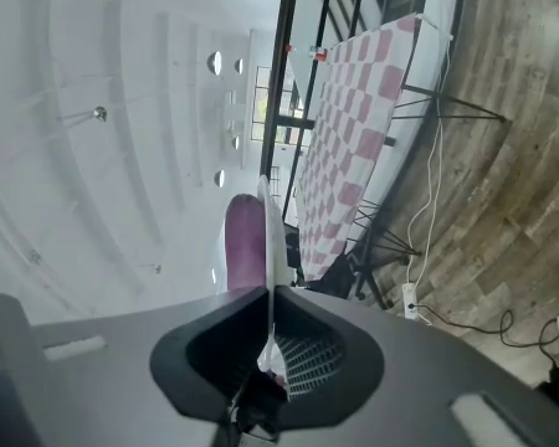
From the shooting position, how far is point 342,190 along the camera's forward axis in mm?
632

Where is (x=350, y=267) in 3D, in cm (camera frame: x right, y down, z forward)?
(59.6, 37.7, 152.7)

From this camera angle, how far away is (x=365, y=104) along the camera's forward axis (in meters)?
0.460

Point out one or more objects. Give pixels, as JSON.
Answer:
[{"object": "eggplant", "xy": [244, 239]}]

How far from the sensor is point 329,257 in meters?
0.871

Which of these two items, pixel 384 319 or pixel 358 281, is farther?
pixel 358 281

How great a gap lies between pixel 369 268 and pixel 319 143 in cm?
110.5

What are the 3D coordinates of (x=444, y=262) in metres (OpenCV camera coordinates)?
(0.951, 0.253, 0.898)

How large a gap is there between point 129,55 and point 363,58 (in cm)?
419.6

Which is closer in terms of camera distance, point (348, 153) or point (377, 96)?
point (377, 96)

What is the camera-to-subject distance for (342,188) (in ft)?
2.068

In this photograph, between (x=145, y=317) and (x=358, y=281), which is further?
(x=358, y=281)

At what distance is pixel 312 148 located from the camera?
104.1 cm

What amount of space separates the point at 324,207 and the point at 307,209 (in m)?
0.297

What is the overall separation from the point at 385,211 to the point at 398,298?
0.692 m

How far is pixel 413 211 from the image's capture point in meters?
1.159

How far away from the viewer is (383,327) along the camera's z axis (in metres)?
0.068

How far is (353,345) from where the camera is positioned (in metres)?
0.060
